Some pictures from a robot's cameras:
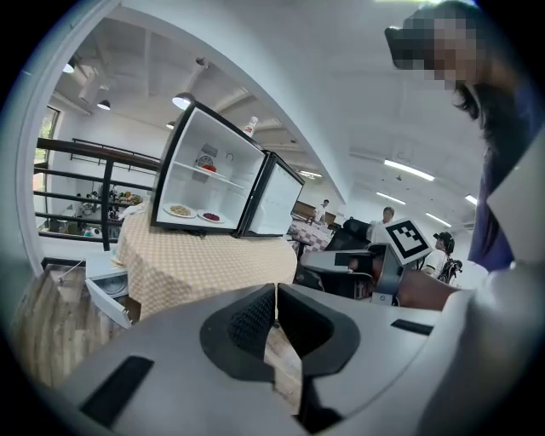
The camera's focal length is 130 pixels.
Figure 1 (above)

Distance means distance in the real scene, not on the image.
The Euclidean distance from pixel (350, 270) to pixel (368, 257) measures 32 millimetres.
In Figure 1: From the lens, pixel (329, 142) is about 2561 millimetres away.
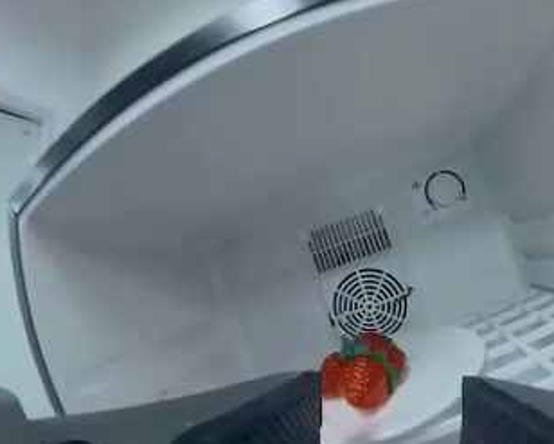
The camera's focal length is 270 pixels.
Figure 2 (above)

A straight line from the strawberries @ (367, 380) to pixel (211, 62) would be 185 millimetres long.
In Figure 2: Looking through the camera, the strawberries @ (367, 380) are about 140 millimetres away.
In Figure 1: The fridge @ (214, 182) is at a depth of 696 millimetres.
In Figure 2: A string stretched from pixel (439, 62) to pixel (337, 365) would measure 201 millimetres.
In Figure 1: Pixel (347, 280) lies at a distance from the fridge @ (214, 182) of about 765 millimetres.
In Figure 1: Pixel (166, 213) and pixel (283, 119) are 1949 millimetres apart.
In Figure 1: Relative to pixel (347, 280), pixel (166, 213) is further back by 272 millimetres.
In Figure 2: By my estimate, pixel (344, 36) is 109 millimetres from the camera.
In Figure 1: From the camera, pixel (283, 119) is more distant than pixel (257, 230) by 930 millimetres.
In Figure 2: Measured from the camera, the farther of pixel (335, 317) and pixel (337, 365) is pixel (335, 317).
